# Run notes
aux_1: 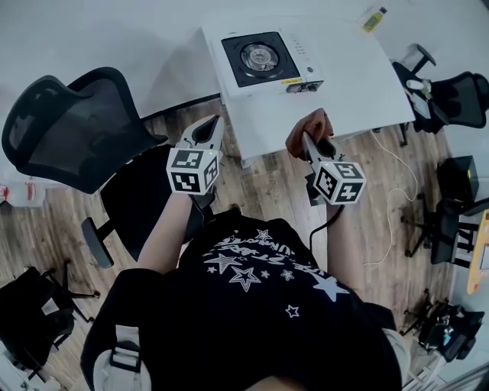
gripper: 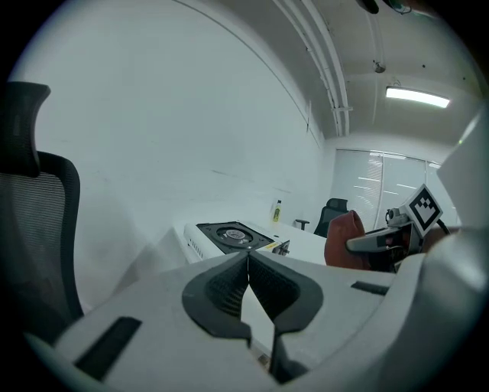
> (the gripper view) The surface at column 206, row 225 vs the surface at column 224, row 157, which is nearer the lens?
surface at column 206, row 225
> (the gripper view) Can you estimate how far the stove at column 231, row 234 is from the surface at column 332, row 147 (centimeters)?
315.7
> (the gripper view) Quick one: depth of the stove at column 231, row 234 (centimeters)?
40.4
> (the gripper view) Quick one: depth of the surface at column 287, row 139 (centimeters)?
110.7
